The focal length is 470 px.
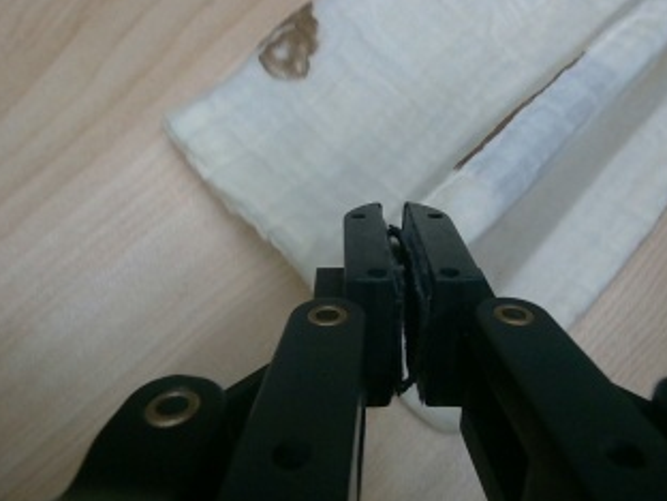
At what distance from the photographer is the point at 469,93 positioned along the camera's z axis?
0.176 meters

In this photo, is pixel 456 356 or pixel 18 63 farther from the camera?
pixel 18 63

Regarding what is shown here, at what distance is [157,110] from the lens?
0.556 feet

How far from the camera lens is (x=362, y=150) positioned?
0.168m

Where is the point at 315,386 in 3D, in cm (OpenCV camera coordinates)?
(-0.2, 1.8, 6.1)

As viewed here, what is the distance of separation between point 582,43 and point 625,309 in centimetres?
11.0

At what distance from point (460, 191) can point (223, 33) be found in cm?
10.9

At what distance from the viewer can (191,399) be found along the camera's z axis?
0.063 m

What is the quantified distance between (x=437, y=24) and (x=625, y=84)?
0.079 meters

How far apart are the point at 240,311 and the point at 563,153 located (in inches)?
5.14

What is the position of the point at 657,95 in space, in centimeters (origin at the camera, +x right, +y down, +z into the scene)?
(13.1, -6.3, 18.0)

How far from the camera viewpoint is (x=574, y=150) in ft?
0.560

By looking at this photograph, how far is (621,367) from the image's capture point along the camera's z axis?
0.149 m

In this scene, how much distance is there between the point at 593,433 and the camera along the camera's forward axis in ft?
0.164

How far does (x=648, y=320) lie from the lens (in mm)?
154

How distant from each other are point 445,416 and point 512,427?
8.3 cm

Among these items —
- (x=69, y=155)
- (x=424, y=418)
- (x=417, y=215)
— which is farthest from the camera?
(x=69, y=155)

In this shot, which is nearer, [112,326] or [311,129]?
[112,326]

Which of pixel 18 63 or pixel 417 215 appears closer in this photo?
pixel 417 215

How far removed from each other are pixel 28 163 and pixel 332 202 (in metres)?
0.103

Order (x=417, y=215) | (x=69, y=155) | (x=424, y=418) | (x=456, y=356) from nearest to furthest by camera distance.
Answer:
(x=456, y=356) → (x=417, y=215) → (x=424, y=418) → (x=69, y=155)

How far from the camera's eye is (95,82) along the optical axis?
17.2 centimetres

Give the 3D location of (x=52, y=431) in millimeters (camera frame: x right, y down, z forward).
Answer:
(-82, 53, 139)
